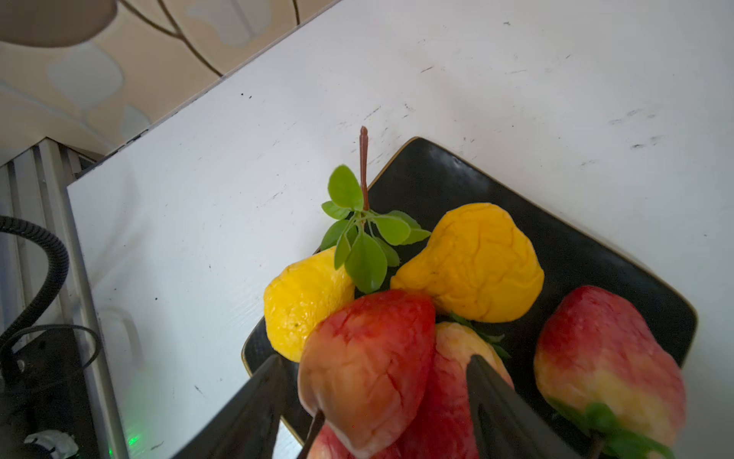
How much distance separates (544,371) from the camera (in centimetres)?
13.1

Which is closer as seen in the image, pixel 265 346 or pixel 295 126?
pixel 265 346

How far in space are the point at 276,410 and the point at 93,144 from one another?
0.42m

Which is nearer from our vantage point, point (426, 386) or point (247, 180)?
point (426, 386)

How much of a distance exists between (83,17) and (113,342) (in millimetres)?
284

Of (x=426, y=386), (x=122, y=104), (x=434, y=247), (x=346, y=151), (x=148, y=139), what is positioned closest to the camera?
(x=426, y=386)

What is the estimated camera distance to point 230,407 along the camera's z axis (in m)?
0.07

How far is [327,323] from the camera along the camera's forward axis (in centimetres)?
11.0

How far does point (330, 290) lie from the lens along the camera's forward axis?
0.460 ft

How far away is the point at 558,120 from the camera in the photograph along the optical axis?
0.22 metres

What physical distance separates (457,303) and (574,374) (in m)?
0.06

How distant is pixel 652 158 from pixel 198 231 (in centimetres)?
37.6

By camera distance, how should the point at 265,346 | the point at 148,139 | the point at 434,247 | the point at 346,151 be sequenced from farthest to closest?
the point at 148,139, the point at 346,151, the point at 265,346, the point at 434,247

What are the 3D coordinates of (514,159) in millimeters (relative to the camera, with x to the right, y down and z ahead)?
(115, -49, 211)

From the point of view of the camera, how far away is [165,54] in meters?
0.30

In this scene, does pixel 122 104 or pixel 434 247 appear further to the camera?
pixel 122 104

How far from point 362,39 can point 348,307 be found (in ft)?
0.90

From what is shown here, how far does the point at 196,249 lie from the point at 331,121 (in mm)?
163

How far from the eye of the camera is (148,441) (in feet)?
0.60

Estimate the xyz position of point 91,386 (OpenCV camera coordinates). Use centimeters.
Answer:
(-21.7, 11.7, 19.7)

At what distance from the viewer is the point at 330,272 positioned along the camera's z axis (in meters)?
0.14

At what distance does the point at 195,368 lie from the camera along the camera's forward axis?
194 millimetres

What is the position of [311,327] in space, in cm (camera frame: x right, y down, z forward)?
(-3.3, 5.1, 13.5)
